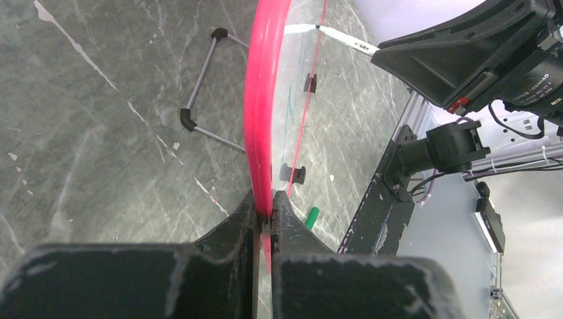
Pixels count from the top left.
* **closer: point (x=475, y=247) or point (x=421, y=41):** point (x=421, y=41)
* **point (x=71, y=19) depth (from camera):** 10.6 inches
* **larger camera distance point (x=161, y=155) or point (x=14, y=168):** point (x=161, y=155)
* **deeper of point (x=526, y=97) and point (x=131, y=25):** point (x=131, y=25)
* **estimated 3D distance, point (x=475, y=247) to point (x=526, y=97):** 26.0 inches
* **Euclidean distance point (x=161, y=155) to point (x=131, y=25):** 5.8 inches
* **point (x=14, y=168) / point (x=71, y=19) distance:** 5.9 inches
